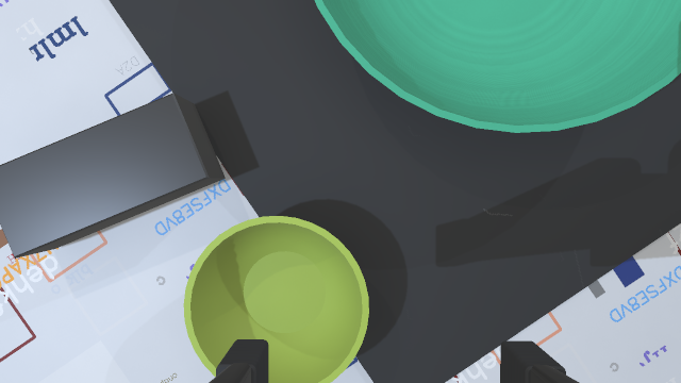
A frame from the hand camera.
Prompt: remaining TCP advance to the bowl located at x=279, y=299?
Response: Roughly 10.3cm ahead of the tips.

Prompt: remaining TCP advance to the box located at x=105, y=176?
Response: Roughly 7.8cm ahead of the tips.

Prompt: remaining TCP advance to the point at x=464, y=127?
Response: Roughly 10.8cm ahead of the tips.

